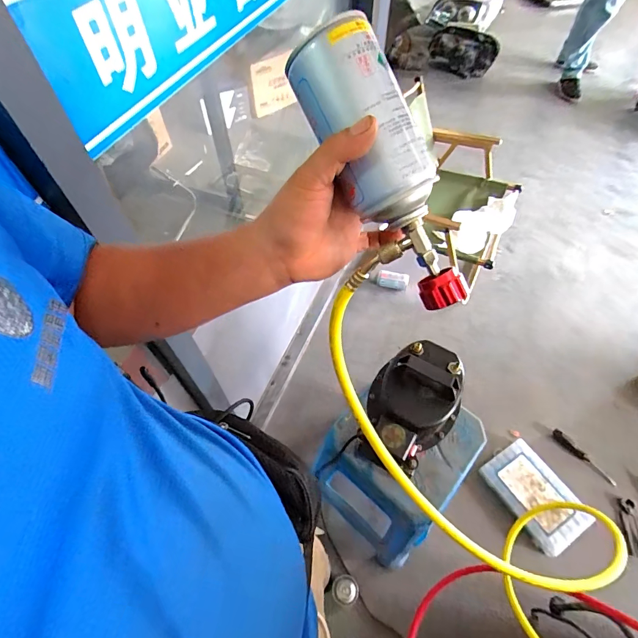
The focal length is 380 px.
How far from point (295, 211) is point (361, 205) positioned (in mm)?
49

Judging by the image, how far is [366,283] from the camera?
5.633 feet

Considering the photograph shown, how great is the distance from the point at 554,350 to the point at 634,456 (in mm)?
424

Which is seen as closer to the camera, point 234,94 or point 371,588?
point 371,588

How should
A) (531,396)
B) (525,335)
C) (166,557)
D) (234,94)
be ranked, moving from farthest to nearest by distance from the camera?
(234,94)
(525,335)
(531,396)
(166,557)

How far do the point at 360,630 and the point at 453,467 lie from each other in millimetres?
627

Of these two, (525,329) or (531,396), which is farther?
(525,329)

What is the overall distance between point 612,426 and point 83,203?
1.667m

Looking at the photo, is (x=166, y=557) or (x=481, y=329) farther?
(x=481, y=329)

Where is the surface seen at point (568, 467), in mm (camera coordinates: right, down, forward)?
(818, 486, 1289)

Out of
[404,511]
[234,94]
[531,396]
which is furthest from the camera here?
[234,94]

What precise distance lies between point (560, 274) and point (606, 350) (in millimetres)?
385

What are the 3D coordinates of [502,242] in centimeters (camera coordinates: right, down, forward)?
(85.0, -35.9, 179.7)

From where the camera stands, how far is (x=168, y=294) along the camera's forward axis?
320mm

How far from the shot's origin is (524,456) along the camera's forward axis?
1249mm

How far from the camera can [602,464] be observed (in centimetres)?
129.2

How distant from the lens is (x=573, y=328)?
1.582 meters

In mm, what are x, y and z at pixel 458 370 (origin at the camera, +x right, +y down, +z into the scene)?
(236, 86, 661)

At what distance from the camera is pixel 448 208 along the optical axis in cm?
173.8

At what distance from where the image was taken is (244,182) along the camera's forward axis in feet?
5.410

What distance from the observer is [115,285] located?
32.5cm

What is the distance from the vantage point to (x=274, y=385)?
138.0cm

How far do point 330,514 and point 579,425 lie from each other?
0.922 meters
